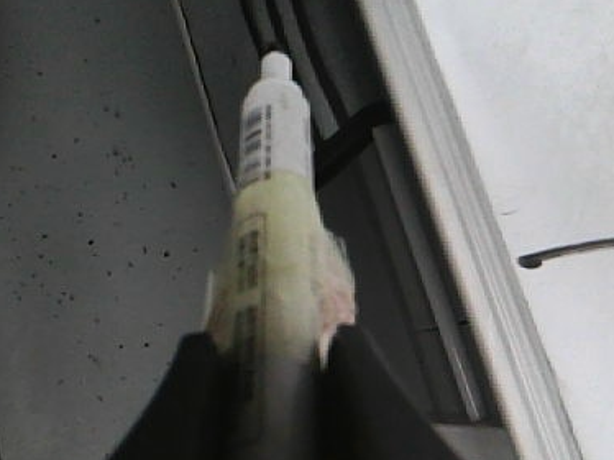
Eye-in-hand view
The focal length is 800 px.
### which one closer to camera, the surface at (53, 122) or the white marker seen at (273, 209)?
white marker seen at (273, 209)

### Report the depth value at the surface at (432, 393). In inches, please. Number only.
17.2

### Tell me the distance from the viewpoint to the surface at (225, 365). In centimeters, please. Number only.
10.9

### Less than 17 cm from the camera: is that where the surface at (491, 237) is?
no

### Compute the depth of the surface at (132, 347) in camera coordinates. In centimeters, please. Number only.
103.6

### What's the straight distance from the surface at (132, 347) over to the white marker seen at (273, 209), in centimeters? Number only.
94.1

